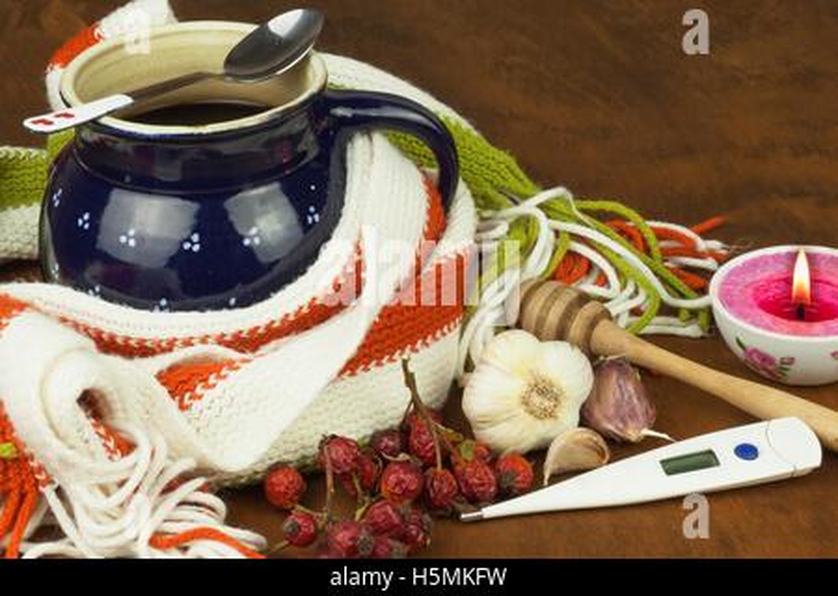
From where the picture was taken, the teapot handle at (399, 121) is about 0.932 m away.
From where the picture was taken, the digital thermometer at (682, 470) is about 0.893 m away.
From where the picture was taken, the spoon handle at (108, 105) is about 0.885 m away.
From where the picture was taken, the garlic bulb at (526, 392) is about 0.911 m away.
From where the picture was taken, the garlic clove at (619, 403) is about 0.919 m away.
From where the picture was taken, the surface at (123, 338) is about 0.897 m away.
